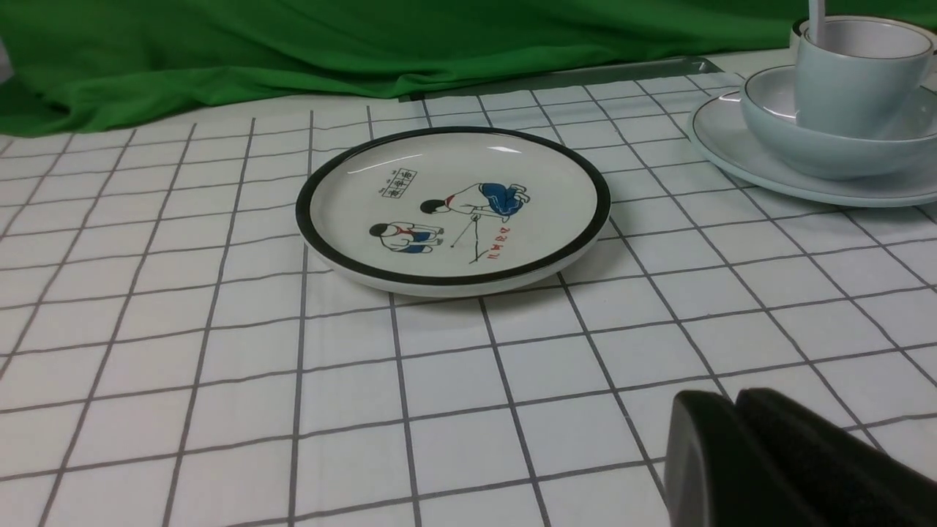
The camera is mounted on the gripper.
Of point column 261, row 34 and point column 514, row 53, point column 261, row 34 is higher.
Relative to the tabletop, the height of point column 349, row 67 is 0.021 m.
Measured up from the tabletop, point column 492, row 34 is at 0.037 m.
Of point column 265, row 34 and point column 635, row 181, point column 635, row 181 is lower.
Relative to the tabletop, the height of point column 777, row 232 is 0.000 m.
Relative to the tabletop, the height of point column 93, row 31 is 0.067 m.
